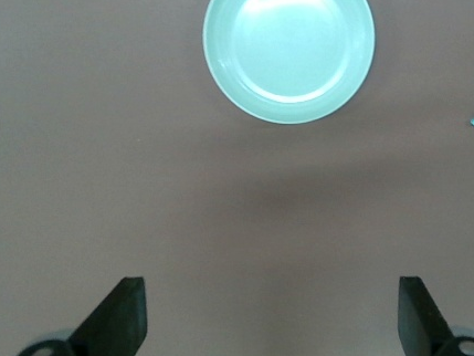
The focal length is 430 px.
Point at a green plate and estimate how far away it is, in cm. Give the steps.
Pixel: (288, 22)
Endpoints: (203, 37), (374, 37)
Span in pixels = 374 - 203 = 171 px
Actual span ≈ 19.7 cm
Depth = focal length × actual span / span in pixels = 430 × 19.7 / 171 = 49.5 cm
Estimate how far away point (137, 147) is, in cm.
54.7
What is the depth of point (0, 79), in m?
0.528
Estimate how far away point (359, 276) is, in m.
0.586
